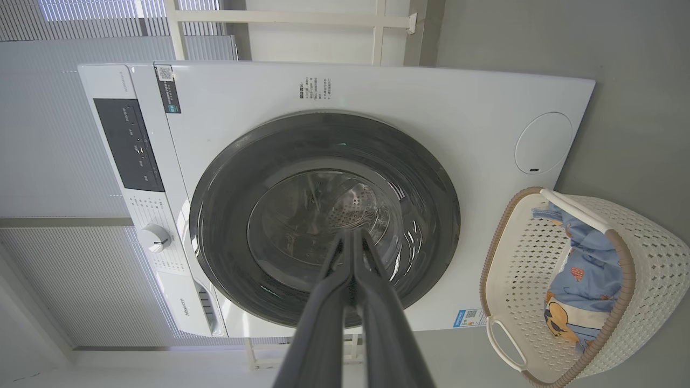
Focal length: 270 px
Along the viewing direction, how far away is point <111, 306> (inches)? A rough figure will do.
About 59 in.
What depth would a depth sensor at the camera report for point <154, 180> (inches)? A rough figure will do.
About 17 in.
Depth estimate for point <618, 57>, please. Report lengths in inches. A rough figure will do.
About 15 in.
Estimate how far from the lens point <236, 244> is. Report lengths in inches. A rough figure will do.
About 19 in.
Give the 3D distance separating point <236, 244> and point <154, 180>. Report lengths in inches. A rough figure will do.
About 7 in.
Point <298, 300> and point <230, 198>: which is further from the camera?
Point <298, 300>.
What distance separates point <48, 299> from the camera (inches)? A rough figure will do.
About 58 in.
